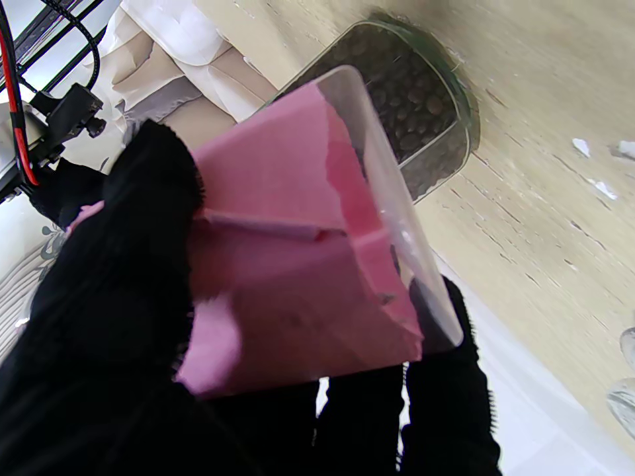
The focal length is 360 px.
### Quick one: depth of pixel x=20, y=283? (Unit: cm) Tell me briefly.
70.6 centimetres.

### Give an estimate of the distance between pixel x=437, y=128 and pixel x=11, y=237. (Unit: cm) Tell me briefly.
Close to 99.7 centimetres.

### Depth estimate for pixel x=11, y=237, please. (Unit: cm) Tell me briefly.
Approximately 78.5 centimetres.

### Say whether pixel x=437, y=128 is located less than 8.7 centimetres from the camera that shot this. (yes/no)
No

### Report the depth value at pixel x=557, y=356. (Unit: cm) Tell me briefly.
That's 42.2 centimetres.

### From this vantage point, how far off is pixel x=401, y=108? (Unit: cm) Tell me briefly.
20.7 centimetres, roughly.

